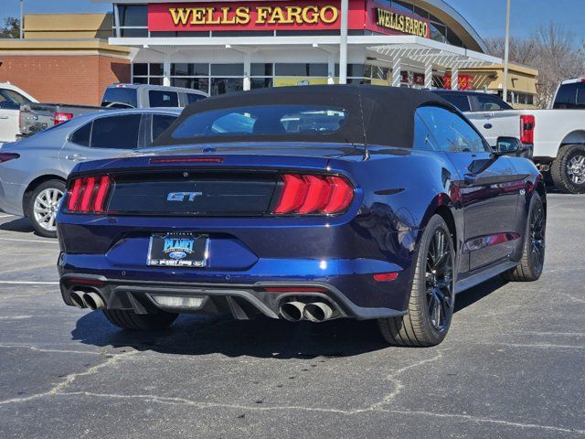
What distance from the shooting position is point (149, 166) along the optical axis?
5004mm

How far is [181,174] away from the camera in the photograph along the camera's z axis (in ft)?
16.2

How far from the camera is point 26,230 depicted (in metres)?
12.4

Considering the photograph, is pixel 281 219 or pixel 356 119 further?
pixel 356 119

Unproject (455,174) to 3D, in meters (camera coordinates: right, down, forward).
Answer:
(1.05, -0.29, 6.00)

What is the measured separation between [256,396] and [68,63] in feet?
128

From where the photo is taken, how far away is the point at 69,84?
41438 millimetres

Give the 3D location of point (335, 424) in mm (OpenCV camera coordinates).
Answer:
(188, 909, 4137)

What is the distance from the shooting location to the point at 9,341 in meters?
5.87

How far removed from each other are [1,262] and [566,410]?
6.85 m

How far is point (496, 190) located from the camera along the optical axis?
22.3 feet

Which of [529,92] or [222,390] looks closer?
[222,390]

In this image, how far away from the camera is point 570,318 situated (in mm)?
6387

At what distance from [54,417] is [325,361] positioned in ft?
5.34

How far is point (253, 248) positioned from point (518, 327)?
7.40ft

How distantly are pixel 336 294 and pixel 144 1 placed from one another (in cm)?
3894

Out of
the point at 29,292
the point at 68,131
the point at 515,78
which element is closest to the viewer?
the point at 29,292

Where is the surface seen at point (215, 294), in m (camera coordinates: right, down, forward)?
(-0.40, 0.39, 4.79)

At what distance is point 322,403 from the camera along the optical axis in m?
4.45

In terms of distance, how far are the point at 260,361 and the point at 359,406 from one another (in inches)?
40.4

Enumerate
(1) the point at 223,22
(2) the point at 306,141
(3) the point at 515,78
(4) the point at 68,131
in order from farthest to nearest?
(3) the point at 515,78 → (1) the point at 223,22 → (4) the point at 68,131 → (2) the point at 306,141

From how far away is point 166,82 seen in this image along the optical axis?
137 ft

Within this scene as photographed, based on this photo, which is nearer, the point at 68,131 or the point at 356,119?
the point at 356,119
